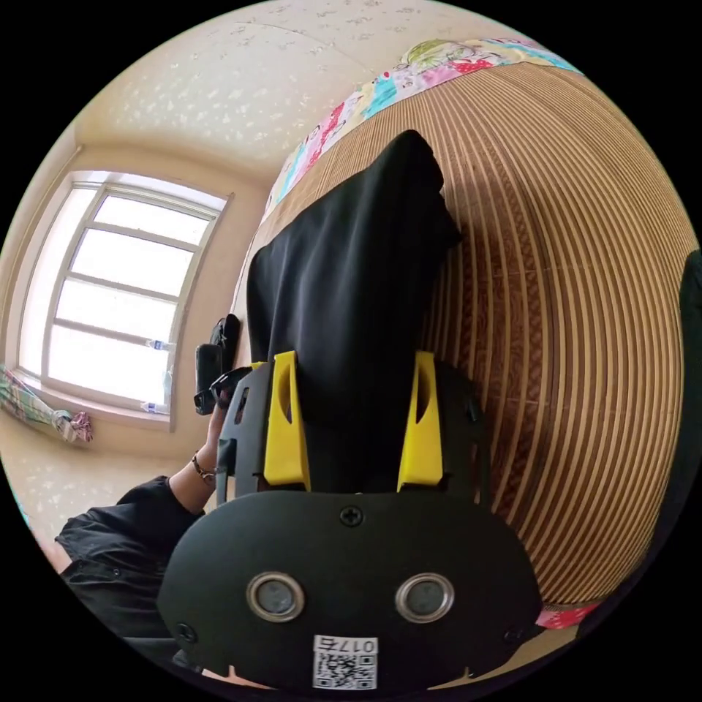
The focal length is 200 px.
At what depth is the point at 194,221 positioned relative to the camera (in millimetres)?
1233

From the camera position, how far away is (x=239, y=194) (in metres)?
1.244

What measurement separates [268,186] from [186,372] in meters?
1.694

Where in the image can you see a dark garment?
(690,330)

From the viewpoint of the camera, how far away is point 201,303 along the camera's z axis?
4.068 ft

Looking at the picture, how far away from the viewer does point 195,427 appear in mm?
1238

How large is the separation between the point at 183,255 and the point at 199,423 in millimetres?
1359

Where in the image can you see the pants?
(352, 270)

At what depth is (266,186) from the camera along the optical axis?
4.399ft

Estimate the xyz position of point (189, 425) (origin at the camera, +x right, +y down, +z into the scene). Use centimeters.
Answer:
(-123.1, 50.1, 121.1)

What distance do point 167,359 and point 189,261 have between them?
81.7 cm

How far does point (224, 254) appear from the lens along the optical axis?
50.68 inches

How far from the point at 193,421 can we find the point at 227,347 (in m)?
1.051

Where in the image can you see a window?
(117,292)

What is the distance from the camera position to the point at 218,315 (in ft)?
4.355

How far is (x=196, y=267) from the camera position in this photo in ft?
4.210

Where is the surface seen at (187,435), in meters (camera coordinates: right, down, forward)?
(-1.256, 0.576, 1.194)
